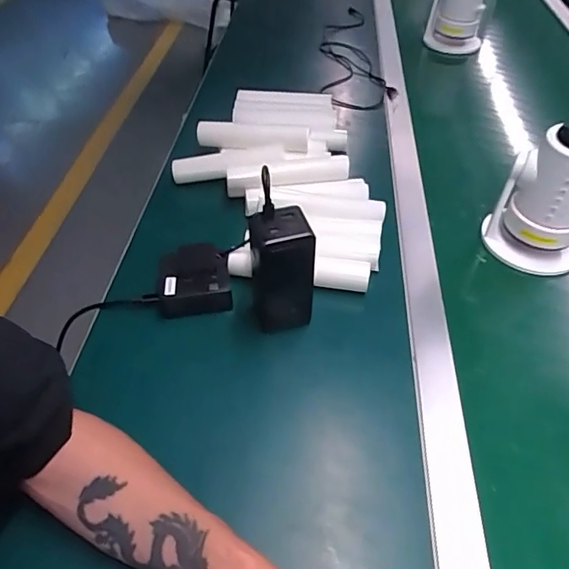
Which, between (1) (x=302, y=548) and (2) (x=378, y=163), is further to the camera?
(2) (x=378, y=163)

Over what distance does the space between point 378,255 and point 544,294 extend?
211mm

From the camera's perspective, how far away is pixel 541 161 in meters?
0.548

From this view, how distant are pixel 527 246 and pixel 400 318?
19.9 cm

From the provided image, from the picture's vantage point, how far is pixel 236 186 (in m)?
0.650

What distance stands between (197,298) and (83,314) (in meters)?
0.132

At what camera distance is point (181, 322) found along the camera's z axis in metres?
0.548

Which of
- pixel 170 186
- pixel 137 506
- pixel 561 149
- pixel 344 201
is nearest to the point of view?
pixel 137 506

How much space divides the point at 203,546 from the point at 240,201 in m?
0.461

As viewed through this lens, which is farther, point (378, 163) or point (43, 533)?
point (378, 163)

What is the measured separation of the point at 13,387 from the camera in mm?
341

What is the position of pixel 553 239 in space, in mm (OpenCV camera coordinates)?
(324, -54, 588)

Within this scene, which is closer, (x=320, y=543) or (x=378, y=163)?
(x=320, y=543)

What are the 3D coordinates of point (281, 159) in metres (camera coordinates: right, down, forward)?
(-0.004, -0.178, 0.694)

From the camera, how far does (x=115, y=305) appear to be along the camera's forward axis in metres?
0.549

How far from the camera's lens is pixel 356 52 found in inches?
41.02

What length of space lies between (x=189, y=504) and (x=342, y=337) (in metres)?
0.253

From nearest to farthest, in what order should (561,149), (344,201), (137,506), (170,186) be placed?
(137,506) → (561,149) → (344,201) → (170,186)

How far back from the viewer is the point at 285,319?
1.712 ft

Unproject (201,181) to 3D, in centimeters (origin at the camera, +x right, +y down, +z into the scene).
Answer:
(-11.9, -14.8, 70.1)

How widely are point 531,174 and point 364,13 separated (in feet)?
2.523

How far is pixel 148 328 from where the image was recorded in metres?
0.541

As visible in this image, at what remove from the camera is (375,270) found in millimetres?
585
